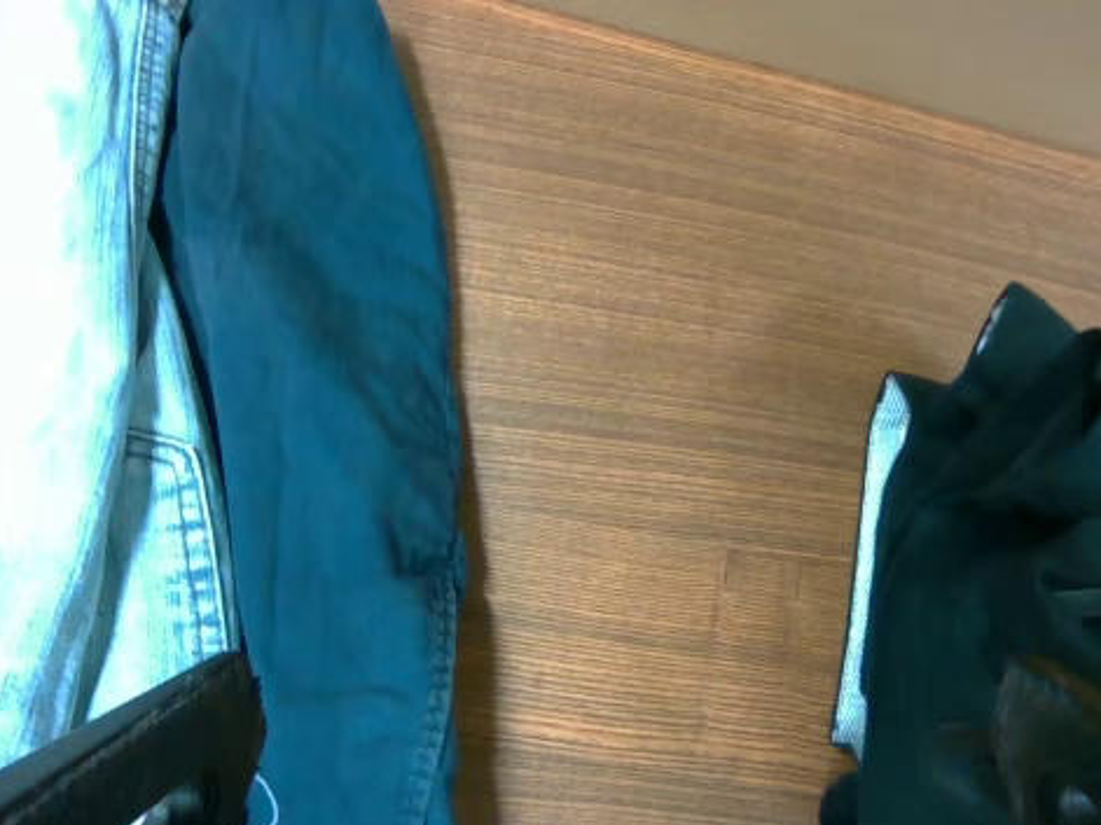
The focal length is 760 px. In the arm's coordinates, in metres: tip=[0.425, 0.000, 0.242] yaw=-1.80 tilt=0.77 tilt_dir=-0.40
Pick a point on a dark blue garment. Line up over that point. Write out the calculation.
Dark blue garment: pixel (298, 202)
Spot straight below the gripper: (538, 664)
Offset right in the picture ~ -0.115 m
Offset up in the picture ~ 0.193 m
Picture right, in the arm's axes = (cos(yaw), sin(yaw)) = (cos(-1.80), sin(-1.80)) = (-0.227, -0.974)
Picture up, in the arm's axes = (-sin(yaw), cos(yaw)) = (0.974, -0.227)
Move = offset right * picture right + offset up * picture up = -0.115 * (-0.227, -0.974) + 0.193 * (0.974, -0.227) = (0.214, 0.068) m
New position = tip + move = (0.425, 0.000) + (0.214, 0.068) = (0.639, 0.068) m
Distance to move = sqrt(0.214**2 + 0.068**2) = 0.225 m
Lined up before moving (within 0.02 m)? 0.225 >= 0.02, so no
